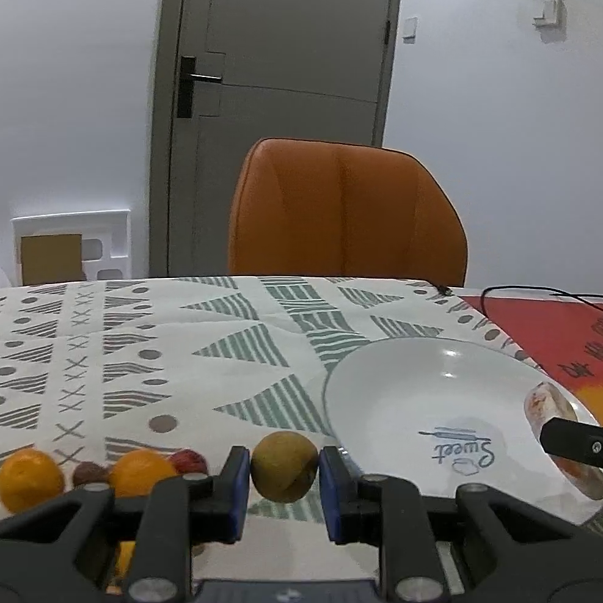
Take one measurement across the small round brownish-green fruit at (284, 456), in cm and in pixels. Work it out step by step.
Actual size ≈ 2.3 cm
Edge pixels: (279, 503), (287, 431)
Apparent size = √((287 - 279)² + (503 - 431)²) = 72 px
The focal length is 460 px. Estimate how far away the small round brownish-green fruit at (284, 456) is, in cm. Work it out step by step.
Depth = focal length · actual size / apparent size = 460 · 2.3 / 72 = 14.7 cm
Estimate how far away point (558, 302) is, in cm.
63.3
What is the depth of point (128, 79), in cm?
134.0
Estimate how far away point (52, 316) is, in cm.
41.4
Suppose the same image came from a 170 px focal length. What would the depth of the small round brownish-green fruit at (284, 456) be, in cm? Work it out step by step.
Depth = focal length · actual size / apparent size = 170 · 2.3 / 72 = 5.4 cm
